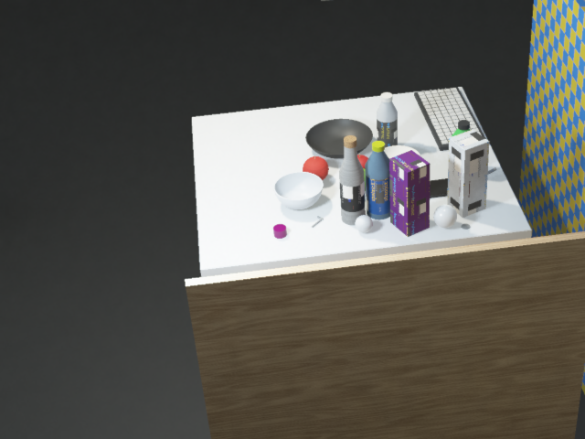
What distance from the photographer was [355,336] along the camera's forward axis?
6.982 feet

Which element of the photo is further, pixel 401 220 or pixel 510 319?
pixel 401 220

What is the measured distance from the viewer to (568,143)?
278.7 centimetres

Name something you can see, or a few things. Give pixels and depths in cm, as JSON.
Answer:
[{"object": "keyboard", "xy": [445, 113], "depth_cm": 291.8}, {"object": "bowl", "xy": [333, 136], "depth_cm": 288.0}]

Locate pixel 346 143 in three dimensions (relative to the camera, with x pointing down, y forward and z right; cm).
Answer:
(-17.8, 244.1, 12.7)

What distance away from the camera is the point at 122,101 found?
14.435ft

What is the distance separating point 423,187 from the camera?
245.1 cm

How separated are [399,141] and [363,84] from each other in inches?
61.45

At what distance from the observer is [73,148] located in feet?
13.523

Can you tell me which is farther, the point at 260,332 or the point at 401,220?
the point at 401,220

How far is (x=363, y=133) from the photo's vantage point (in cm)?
285.3

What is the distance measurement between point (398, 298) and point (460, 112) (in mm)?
989

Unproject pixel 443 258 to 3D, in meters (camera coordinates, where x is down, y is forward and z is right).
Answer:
(0.075, 2.032, 0.294)

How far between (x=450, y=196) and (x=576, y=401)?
0.580 m

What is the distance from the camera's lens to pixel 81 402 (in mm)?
3007

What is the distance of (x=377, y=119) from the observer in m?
2.760

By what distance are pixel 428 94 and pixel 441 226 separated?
62.5cm

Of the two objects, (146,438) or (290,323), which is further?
(146,438)
